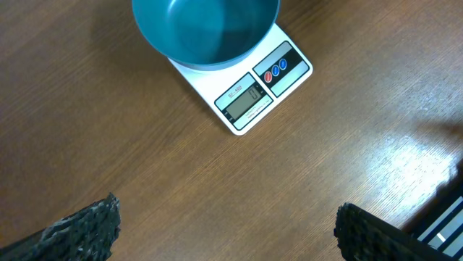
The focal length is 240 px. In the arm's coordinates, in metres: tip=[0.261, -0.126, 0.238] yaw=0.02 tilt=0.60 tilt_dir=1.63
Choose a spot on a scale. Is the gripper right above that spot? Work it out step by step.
Scale: pixel (243, 90)
Going straight down, the gripper lands at: (236, 178)
Offset right in the image: about 0.010 m
Offset up in the image: about 0.124 m
Image right, in the arm's axes = (cos(yaw), sin(yaw)) = (cos(0.02), sin(0.02)) = (1.000, 0.020)
Image up, in the arm's axes = (-sin(yaw), cos(yaw)) = (-0.020, 1.000)
Move = offset right * image right + offset up * image up = 0.010 * (1.000, 0.020) + 0.124 * (-0.020, 1.000) = (0.008, 0.124) m
Target = tip + move = (0.261, -0.126) + (0.008, 0.124) = (0.269, -0.002) m
Length of the move = sqrt(0.008^2 + 0.124^2) = 0.124 m
Lined up (within 0.02 m)? 0.124 >= 0.02, so no
